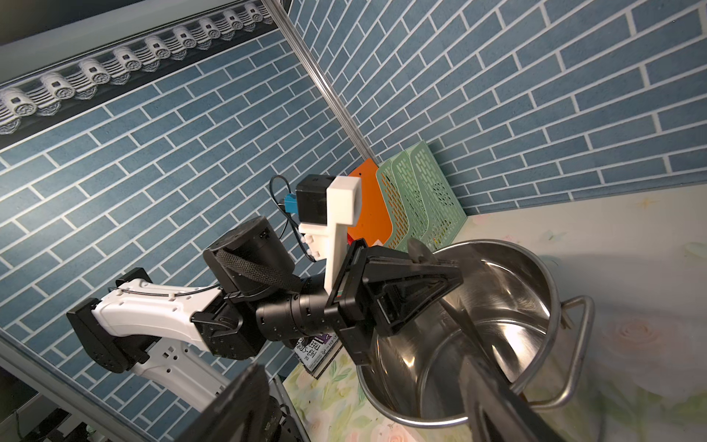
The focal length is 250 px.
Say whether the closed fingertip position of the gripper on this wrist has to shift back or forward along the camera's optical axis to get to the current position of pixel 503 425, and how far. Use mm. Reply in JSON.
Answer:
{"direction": "back", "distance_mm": 28}

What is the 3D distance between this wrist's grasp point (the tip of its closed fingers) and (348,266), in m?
0.135

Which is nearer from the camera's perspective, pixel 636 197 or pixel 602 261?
pixel 602 261

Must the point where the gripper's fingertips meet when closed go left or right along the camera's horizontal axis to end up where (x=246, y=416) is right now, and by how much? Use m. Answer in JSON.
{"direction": "left", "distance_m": 0.036}

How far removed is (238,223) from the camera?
75.1 cm

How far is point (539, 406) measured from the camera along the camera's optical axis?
0.196 metres

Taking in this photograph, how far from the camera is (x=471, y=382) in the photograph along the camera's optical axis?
85 millimetres

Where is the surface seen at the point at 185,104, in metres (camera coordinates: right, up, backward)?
(-0.480, 0.326, -0.695)

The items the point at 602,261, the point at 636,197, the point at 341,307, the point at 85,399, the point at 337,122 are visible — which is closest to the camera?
the point at 341,307

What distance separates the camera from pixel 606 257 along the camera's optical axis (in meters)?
0.426

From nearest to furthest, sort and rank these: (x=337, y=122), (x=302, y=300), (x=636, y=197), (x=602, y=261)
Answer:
1. (x=302, y=300)
2. (x=602, y=261)
3. (x=636, y=197)
4. (x=337, y=122)

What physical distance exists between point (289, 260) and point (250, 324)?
7.5 centimetres

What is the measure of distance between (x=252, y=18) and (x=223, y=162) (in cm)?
44.0

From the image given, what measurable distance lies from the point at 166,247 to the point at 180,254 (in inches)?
1.39

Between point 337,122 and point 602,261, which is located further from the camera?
point 337,122

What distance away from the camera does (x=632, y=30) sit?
1.283ft

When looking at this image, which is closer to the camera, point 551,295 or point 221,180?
point 551,295

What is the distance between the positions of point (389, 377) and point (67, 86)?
0.920 metres

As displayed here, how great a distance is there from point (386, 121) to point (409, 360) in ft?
2.180

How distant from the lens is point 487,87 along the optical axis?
0.562 metres

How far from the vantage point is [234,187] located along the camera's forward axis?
2.453 ft

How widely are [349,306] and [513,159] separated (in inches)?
24.64

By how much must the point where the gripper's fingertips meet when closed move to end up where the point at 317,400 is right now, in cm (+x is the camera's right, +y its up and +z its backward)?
(-9.3, -32.9, -49.3)

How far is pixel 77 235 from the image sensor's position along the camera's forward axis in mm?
588

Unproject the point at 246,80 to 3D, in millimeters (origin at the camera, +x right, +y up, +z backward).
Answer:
(-344, 430, -770)

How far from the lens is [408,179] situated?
2.407 feet

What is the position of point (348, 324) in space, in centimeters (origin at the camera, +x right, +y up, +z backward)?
(-0.7, -7.6, -21.1)
